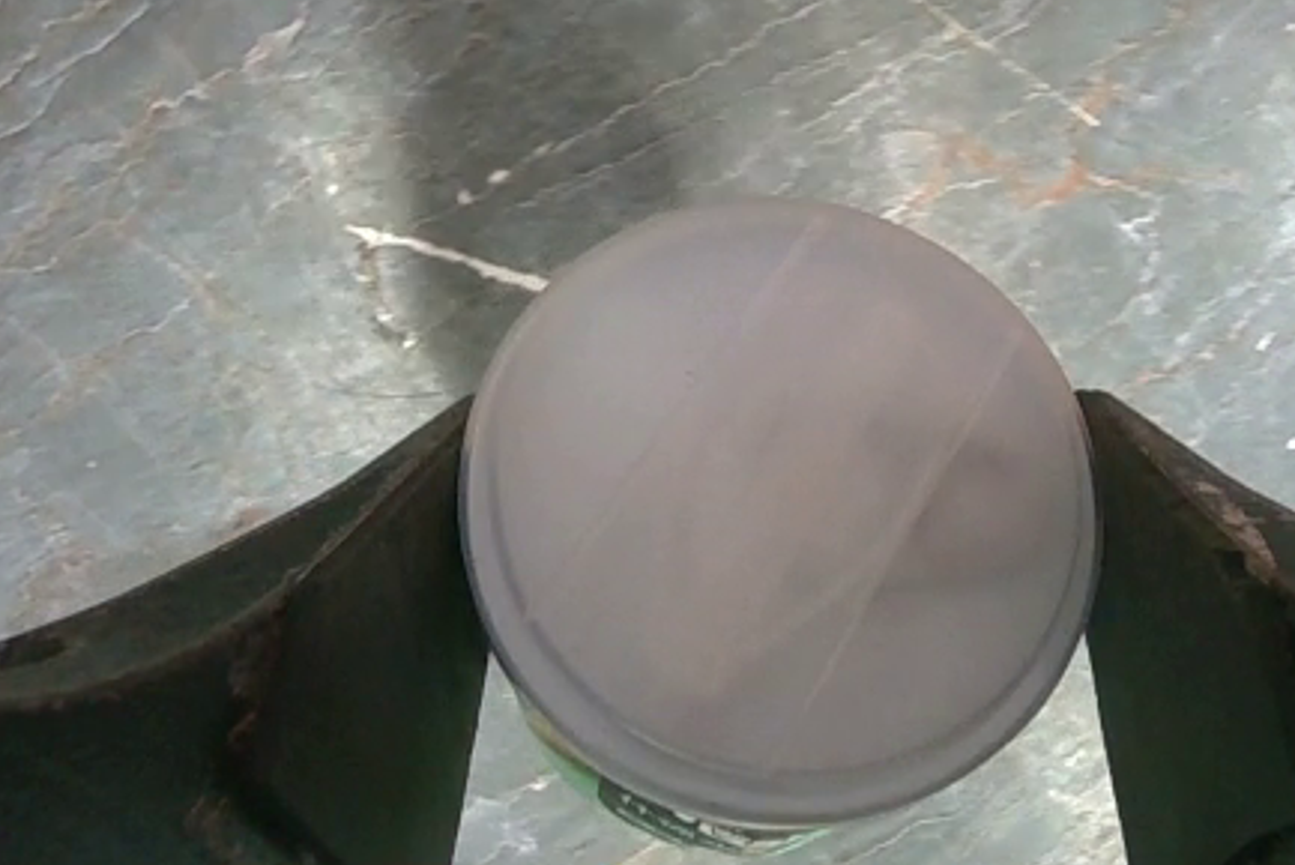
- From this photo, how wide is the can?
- 2.6 inches
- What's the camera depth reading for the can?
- 4.6 inches
